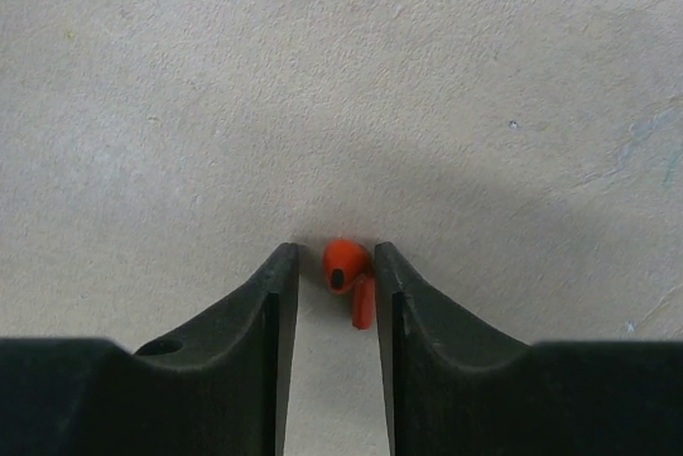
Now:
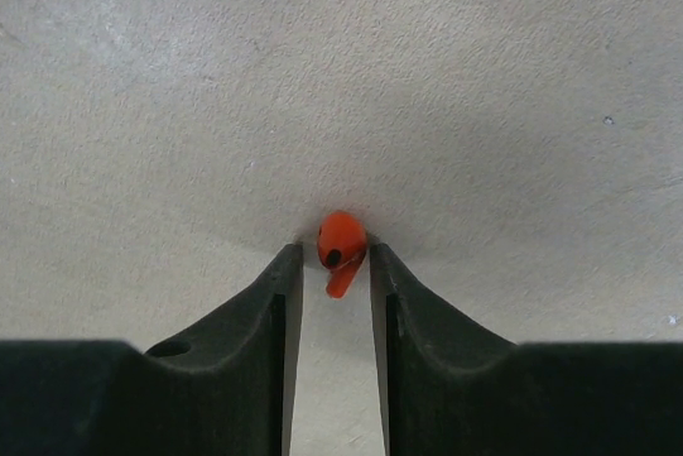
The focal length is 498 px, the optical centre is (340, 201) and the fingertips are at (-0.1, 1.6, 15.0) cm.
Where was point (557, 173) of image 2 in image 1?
[479, 180]
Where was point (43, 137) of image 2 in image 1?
[6, 188]
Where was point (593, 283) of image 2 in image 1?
[541, 293]
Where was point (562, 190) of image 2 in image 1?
[488, 196]
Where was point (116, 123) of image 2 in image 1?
[73, 168]
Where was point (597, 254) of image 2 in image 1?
[537, 260]
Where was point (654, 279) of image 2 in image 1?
[599, 283]
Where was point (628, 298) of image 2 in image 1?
[579, 307]
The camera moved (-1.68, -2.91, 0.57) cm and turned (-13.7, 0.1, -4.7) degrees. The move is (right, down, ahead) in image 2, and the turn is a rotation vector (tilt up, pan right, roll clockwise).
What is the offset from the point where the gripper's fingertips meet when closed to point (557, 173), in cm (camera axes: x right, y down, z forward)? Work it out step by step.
Same point in image 1: (479, 180)
Lens distortion: small
With the camera's turn undone = (479, 180) rotated by (13.7, -0.1, 4.7) degrees = (490, 69)
Shift in y = 69 - 173 = -104 px
Pixels from centre = 69 - 201 = -132 px
Depth = (focal length * move down - pixels from centre * move ahead) / shift = (498 * (-2.91) - (-132) * 0.57) / (-104) = (-1449.18 - (-75.24)) / (-104) = -1373.94 / (-104) = 13.2 cm
Right of the camera = (x - centre x) * depth / focal length = (557 - 340) * 13.2 / 498 = 5.8 cm
Down from the camera = (y - centre y) * depth / focal length = (173 - 201) * 13.2 / 498 = -0.7 cm
From the fingertips = (right, down, depth) - fingertips = (5.8, -0.7, 13.2) - (-0.1, 1.6, 15.0) = (5.9, -2.3, -1.8) cm
Is that point where the fingertips would close? no
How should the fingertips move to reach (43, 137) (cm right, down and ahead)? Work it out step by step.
Same point in image 1: (6, 188)
Lens distortion: small
With the camera's turn undone = (6, 188) rotated by (13.7, -0.1, 4.7) degrees = (-2, 37)
Shift in y = 37 - 137 = -100 px
Pixels from centre = 37 - 201 = -164 px
Depth = (focal length * move down - pixels from centre * move ahead) / shift = (498 * (-2.91) - (-164) * 0.57) / (-100) = (-1449.18 - (-93.48)) / (-100) = -1355.7 / (-100) = 13.6 cm
Right of the camera = (x - centre x) * depth / focal length = (43 - 340) * 13.6 / 498 = -8.1 cm
Down from the camera = (y - centre y) * depth / focal length = (137 - 201) * 13.6 / 498 = -1.7 cm
From the fingertips = (right, down, depth) - fingertips = (-8.1, -1.7, 13.6) - (-0.1, 1.6, 15.0) = (-8.0, -3.3, -1.4) cm
Is that point where the fingertips would close? no
